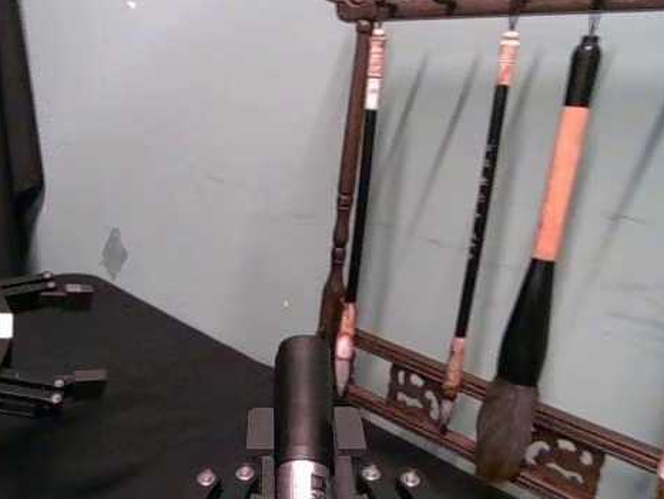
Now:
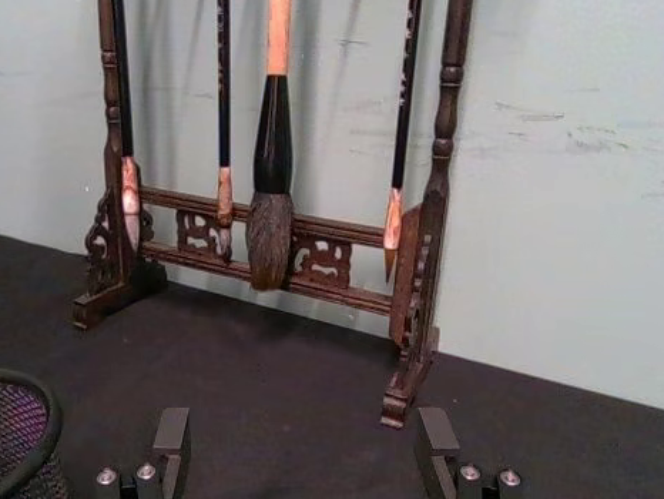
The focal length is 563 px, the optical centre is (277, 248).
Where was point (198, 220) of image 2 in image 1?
[415, 379]
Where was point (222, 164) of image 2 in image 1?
[458, 334]
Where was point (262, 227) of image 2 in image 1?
[503, 418]
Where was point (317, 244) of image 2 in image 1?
[558, 442]
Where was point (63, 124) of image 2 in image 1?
[273, 239]
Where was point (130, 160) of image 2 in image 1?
[352, 306]
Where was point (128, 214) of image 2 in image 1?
[341, 359]
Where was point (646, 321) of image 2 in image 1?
out of view
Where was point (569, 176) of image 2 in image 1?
out of view
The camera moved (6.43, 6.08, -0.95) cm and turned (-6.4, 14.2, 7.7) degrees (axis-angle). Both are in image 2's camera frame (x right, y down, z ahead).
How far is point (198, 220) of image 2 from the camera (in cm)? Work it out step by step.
Match in image 1: (415, 379)
Lens distortion: small
Corrected for the turn = (415, 379) rotated by (6.4, -14.2, -7.7) degrees = (283, 302)
Shift in x = 283 - 198 = 85 px
Pixels from centre = 283 - 277 = 6 px
Depth = (focal length × move right - pixels from centre × move ahead) / shift = (563 × 6.43 - 6 × (-0.95)) / 85 = (3620.09 - (-5.7)) / 85 = 3625.79 / 85 = 42.7 cm
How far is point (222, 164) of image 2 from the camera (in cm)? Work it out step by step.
Match in image 1: (458, 334)
Lens distortion: small
Corrected for the turn = (458, 334) rotated by (6.4, -14.2, -7.7) degrees = (317, 253)
Shift in x = 317 - 222 = 95 px
Pixels from centre = 317 - 277 = 40 px
Depth = (focal length × move right - pixels from centre × move ahead) / shift = (563 × 6.43 - 40 × (-0.95)) / 95 = (3620.09 - (-38)) / 95 = 3658.09 / 95 = 38.5 cm
